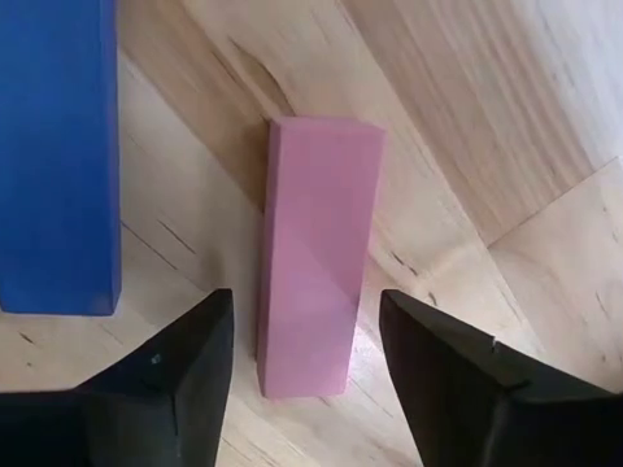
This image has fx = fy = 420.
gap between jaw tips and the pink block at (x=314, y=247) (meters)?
0.018 m from the fingertips.
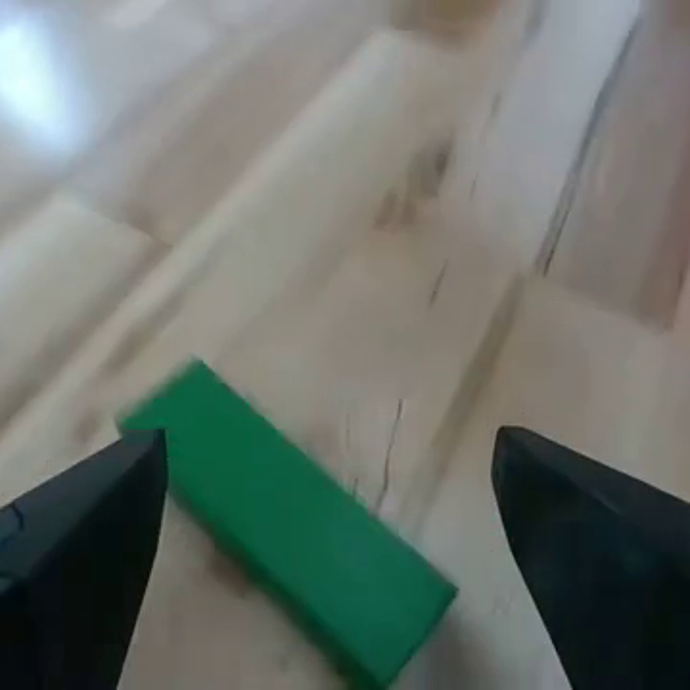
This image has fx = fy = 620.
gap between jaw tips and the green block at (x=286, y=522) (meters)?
0.022 m from the fingertips.
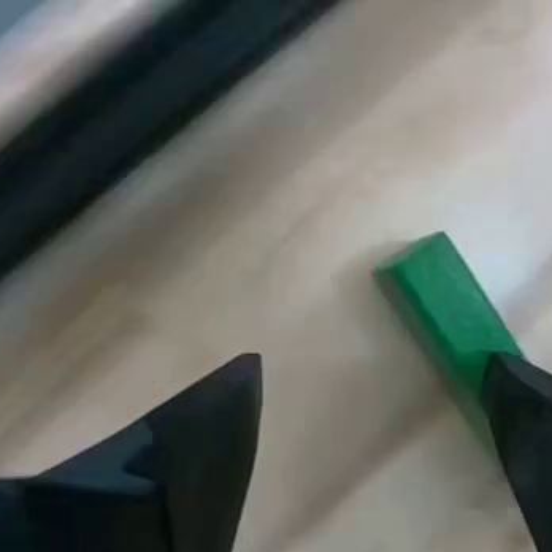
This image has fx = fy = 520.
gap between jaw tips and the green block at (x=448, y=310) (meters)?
0.023 m from the fingertips.
